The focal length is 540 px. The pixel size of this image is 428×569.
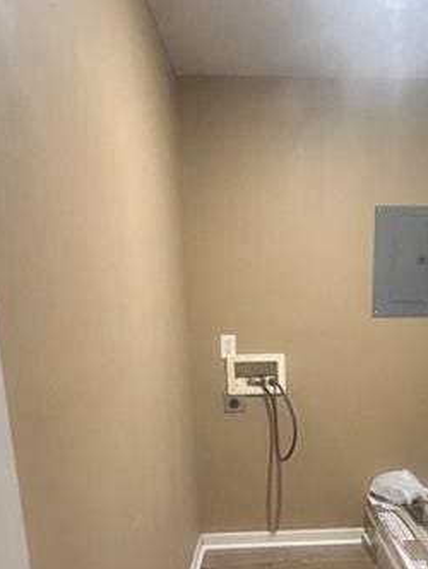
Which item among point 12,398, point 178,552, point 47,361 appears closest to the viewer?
point 12,398

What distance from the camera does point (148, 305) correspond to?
76.1 inches

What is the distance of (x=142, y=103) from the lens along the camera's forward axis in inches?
82.2

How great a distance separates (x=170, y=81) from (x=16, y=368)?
83.5 inches

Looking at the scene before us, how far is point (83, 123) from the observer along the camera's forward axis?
1390 millimetres

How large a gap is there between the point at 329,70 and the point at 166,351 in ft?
5.06

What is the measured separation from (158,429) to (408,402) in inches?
59.8

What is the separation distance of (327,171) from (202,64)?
730 mm

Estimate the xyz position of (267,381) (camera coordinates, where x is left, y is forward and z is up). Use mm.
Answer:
(-293, 2813, -536)

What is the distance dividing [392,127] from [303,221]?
62 centimetres

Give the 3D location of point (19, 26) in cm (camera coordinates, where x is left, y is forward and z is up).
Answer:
(30, 108, 39)

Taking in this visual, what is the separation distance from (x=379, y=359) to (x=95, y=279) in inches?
74.3

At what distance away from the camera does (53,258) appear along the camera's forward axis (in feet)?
3.65

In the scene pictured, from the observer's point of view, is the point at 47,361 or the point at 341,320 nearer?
the point at 47,361

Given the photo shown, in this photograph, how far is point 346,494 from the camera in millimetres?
2780

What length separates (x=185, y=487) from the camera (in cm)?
247

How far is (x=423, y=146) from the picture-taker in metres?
2.81

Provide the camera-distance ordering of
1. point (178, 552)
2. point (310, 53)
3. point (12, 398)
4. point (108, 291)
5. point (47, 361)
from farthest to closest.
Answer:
1. point (310, 53)
2. point (178, 552)
3. point (108, 291)
4. point (47, 361)
5. point (12, 398)

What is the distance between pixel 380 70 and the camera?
2.76 meters

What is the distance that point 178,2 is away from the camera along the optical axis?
7.39 feet

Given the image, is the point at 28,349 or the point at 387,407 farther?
the point at 387,407

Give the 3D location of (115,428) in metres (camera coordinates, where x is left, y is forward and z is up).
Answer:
(0.25, 1.41, -0.39)

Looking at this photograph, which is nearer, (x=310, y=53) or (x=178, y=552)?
(x=178, y=552)
